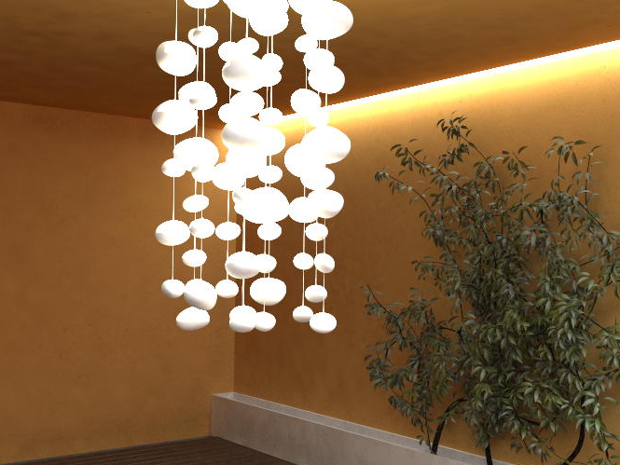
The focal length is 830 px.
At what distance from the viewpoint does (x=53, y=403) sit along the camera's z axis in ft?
23.5

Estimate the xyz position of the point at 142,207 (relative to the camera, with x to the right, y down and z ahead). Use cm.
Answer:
(-154, -23, 768)

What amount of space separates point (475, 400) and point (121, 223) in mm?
3733

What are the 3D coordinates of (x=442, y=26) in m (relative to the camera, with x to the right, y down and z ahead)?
(0.72, -1.12, 4.49)

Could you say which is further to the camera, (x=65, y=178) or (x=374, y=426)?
(x=65, y=178)

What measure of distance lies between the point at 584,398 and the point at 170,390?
4.29 metres

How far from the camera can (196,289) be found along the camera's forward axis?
2.53 meters

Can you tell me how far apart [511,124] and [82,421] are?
450 centimetres

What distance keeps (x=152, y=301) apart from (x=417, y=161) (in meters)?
3.17

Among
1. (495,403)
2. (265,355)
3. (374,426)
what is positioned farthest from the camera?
(265,355)

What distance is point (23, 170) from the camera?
278 inches

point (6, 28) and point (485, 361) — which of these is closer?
point (6, 28)

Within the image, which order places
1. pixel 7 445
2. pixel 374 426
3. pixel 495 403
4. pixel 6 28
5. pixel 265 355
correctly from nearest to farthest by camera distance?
pixel 6 28 → pixel 495 403 → pixel 374 426 → pixel 7 445 → pixel 265 355

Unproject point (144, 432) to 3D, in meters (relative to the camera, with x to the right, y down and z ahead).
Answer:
(-1.52, 1.85, 7.65)

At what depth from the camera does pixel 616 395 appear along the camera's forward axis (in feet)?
15.5

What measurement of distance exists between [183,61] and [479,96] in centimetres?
339

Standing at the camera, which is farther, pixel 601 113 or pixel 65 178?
pixel 65 178

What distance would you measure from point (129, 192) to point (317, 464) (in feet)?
9.76

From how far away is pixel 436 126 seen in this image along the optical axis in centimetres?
601

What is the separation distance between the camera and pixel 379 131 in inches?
257

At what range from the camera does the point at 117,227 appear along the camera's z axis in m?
7.54

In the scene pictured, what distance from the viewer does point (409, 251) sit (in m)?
6.20

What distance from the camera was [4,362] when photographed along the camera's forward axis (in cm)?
694
